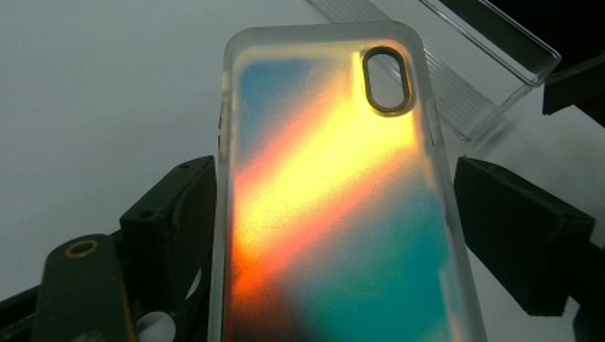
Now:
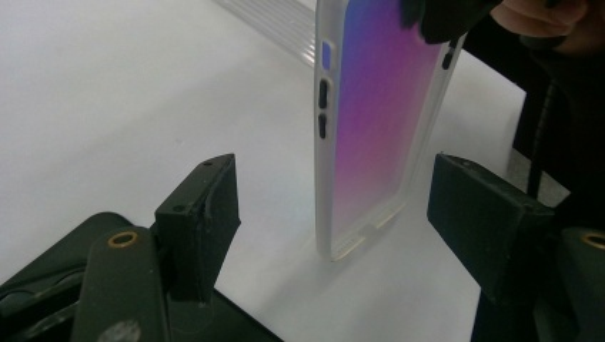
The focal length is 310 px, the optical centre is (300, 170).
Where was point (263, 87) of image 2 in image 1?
hidden
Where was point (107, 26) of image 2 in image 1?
[227, 24]
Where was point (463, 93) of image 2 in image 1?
[571, 150]
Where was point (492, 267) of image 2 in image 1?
on the gripper
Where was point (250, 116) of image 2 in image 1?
hidden
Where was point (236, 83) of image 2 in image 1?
hidden
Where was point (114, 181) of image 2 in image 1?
hidden
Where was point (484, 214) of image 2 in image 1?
on the gripper
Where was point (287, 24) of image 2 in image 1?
hidden
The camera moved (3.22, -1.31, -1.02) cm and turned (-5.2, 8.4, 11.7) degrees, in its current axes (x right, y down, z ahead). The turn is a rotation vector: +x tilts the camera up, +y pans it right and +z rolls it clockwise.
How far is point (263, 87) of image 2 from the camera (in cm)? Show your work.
Same point in image 1: hidden, so can't triangulate
Depth ≈ 27.9 cm
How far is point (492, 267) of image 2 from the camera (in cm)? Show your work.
Same point in image 1: it moves with the camera, so can't triangulate
Depth ≈ 7.7 cm
